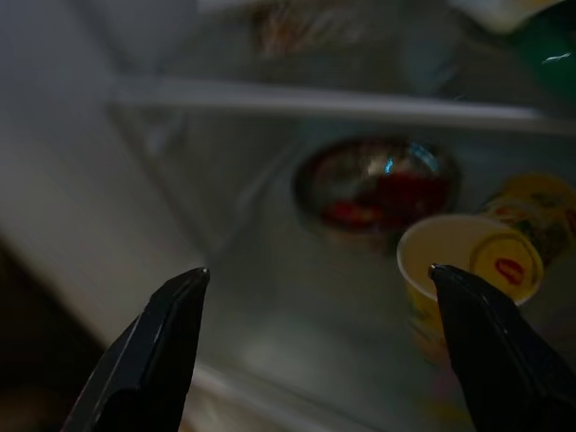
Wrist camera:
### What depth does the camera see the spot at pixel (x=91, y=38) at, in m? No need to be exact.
0.28 m

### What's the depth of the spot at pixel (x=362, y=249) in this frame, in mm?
390 mm

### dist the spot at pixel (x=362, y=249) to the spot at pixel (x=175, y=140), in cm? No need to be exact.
22 cm

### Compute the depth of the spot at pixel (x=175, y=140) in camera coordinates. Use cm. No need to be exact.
37 cm

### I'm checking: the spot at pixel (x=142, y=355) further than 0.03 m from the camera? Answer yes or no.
yes

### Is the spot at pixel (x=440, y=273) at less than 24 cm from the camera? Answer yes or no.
yes

